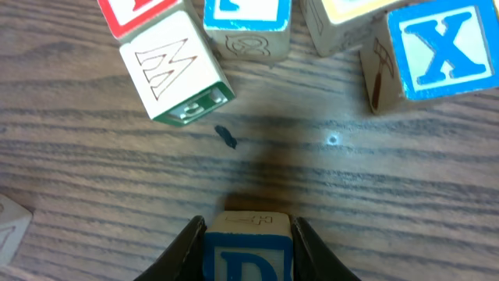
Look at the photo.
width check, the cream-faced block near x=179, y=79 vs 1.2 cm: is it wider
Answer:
yes
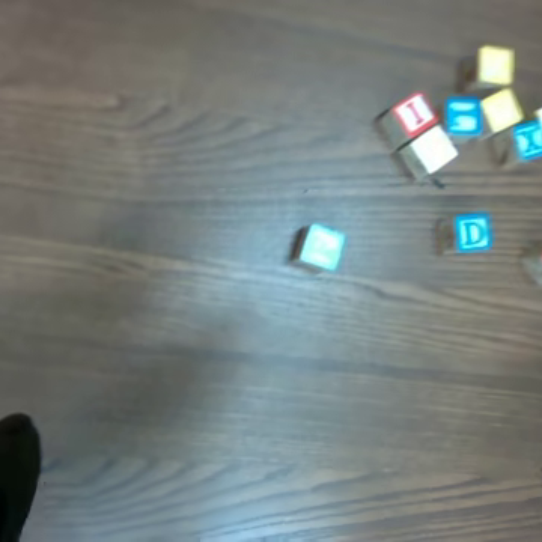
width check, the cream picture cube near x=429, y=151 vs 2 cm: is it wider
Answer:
yes
